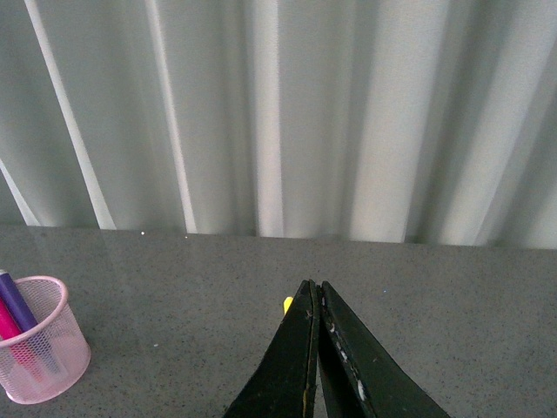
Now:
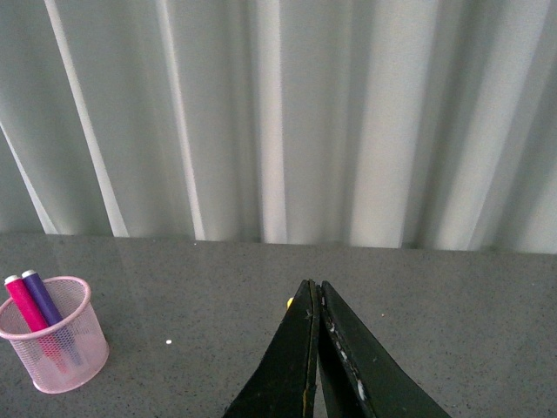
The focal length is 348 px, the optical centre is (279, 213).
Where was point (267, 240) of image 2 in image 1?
[263, 234]
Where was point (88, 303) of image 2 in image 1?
[65, 305]
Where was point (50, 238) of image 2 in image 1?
[31, 230]
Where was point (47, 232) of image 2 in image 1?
[28, 223]
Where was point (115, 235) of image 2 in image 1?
[101, 227]
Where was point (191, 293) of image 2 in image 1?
[181, 291]
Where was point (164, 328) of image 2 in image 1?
[151, 330]
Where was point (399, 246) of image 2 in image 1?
[401, 240]
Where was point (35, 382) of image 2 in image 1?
[8, 392]
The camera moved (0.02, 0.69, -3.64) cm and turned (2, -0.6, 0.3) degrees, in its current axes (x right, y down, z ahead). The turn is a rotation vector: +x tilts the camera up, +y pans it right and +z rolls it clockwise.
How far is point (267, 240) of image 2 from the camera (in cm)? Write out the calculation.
In image 1: (263, 234)
Lens distortion: small
With the camera's turn undone = (263, 234) rotated by (-2, 0.6, -0.3) degrees = (267, 246)
Disparity in y = 246 - 240 = 6 px, too small to triangulate
Depth ~ 64.9 cm
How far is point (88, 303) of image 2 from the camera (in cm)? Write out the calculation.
In image 1: (65, 305)
Lens distortion: small
With the camera's turn undone = (65, 305) rotated by (-2, 0.6, -0.3) degrees = (68, 319)
Disparity in x = 68 - 88 = -20 px
Pixels from centre = 68 - 279 = -211 px
Depth = (focal length * move right - pixels from centre * move ahead) / disparity = (348 * 0.02 - (-211) * (-3.64)) / (-20) = (6.96 - 768.04) / (-20) = -761.08 / (-20) = 38.1 cm
